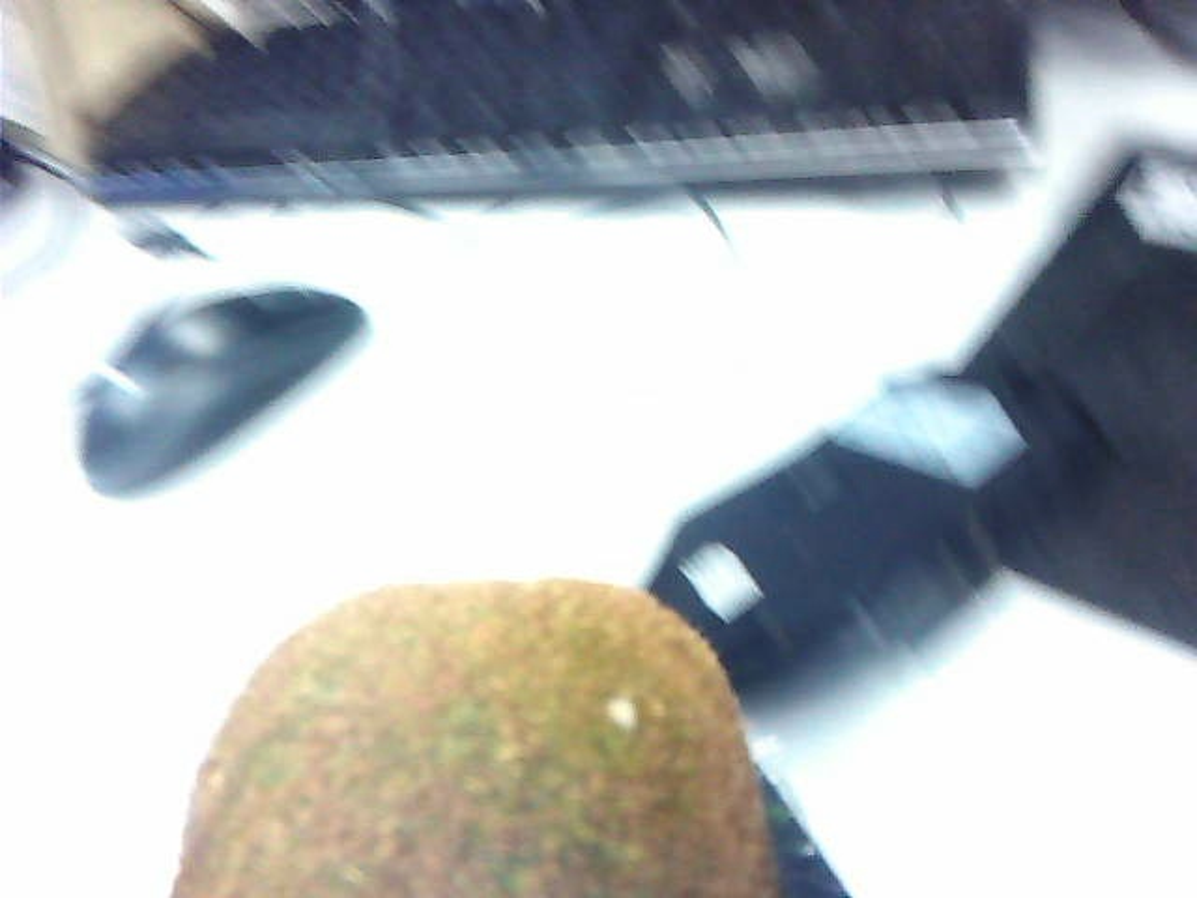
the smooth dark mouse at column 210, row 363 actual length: 9.6 centimeters
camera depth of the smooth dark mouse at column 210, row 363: 29.5 centimeters
